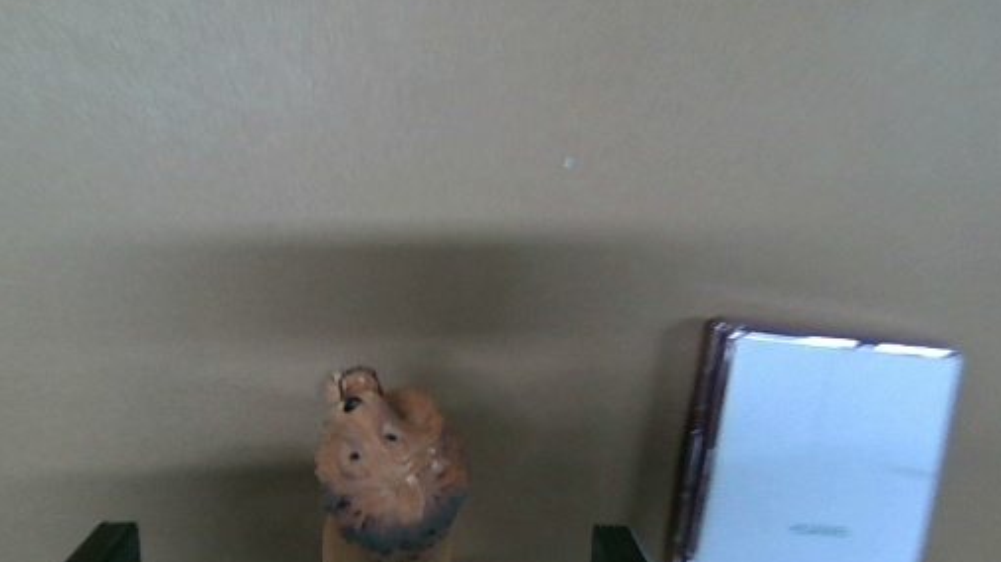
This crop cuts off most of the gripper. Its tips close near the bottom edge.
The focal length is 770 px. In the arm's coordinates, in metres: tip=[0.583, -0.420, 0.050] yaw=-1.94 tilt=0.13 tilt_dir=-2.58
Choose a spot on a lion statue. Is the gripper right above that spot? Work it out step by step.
Lion statue: at (386, 551)
Spot straight below the gripper: (367, 541)
Error right in the image: about 0.004 m
Error up in the image: about -0.003 m
Image right, in the arm's axes = (cos(yaw), sin(yaw)) = (cos(-1.94), sin(-1.94)) = (-0.361, -0.933)
Image up, in the arm's axes = (-sin(yaw), cos(yaw)) = (0.933, -0.361)
Move = error right * image right + error up * image up = 0.004 * (-0.361, -0.933) + (-0.003) * (0.933, -0.361) = (-0.004, -0.003) m
New position = tip + move = (0.583, -0.420) + (-0.004, -0.003) = (0.579, -0.423) m
Length of the move = sqrt((-0.004)^2 + (-0.003)^2) = 0.005 m
Lined up (within 0.02 m)? 0.005 < 0.02, so yes
